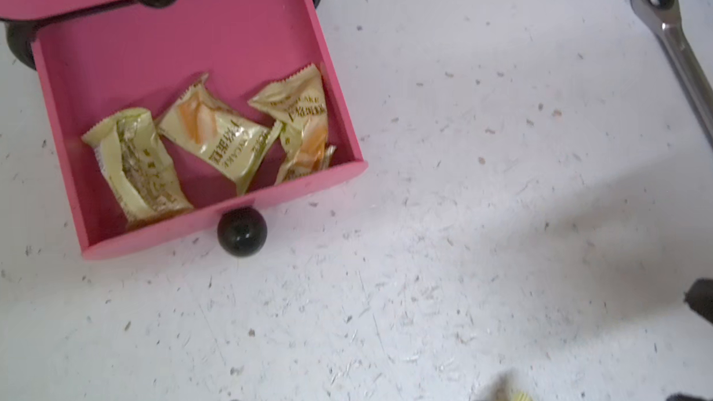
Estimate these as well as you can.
[request] If the photo is trimmed a little at a time from the top, which of the pale yellow cookie packet at pixel (134,159) or the round black knob at pixel (242,226) gets cut off first?
[reply] the pale yellow cookie packet
[request] If a crop mistakenly cut the pale yellow cookie packet at pixel (134,159) out of the photo, which half was kept, left or right?
[reply] right
[request] Which side of the pale yellow cookie packet at pixel (134,159) needs a block so the round black knob at pixel (242,226) can't slide sideways into it, right or left, from the camera's view?
[reply] right
[request] Suppose a sheet of paper hides the photo's left half. Would most of the round black knob at pixel (242,226) be hidden?
[reply] yes
